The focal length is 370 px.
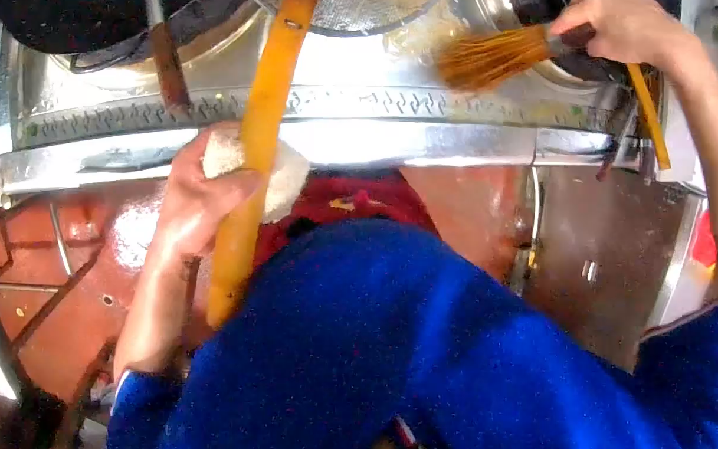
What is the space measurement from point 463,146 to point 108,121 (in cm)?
62.8

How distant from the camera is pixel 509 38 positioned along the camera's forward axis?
0.419 metres

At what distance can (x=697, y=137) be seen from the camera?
0.736 feet

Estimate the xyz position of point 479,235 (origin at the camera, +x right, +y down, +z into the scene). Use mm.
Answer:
(589, 56, 1726)

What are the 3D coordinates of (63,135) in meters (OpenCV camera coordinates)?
(-0.540, -0.151, 0.484)

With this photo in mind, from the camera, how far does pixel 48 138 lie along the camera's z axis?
469 millimetres

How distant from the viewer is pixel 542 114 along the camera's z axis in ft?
2.190

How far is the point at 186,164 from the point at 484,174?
1738 millimetres

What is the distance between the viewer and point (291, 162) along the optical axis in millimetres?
344

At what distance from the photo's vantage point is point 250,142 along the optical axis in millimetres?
306

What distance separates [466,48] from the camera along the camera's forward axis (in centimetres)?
47.0

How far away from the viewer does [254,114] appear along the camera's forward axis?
0.303m

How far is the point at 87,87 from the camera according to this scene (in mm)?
479

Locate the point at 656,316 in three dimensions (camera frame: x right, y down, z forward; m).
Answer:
(0.992, 0.328, 0.892)
